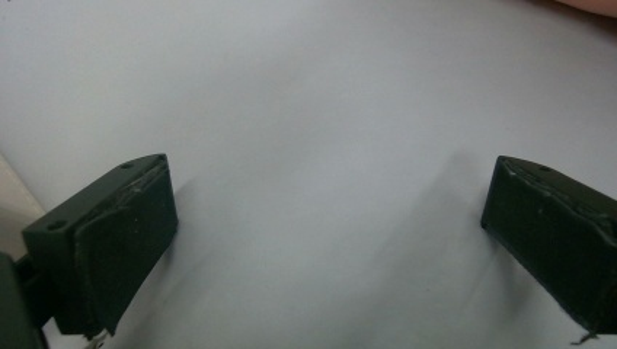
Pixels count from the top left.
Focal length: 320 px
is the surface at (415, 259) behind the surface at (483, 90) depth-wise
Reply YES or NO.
NO
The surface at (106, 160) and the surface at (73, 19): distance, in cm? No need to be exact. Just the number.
7
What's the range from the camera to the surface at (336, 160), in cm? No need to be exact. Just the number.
10
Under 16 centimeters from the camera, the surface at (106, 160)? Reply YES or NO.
YES
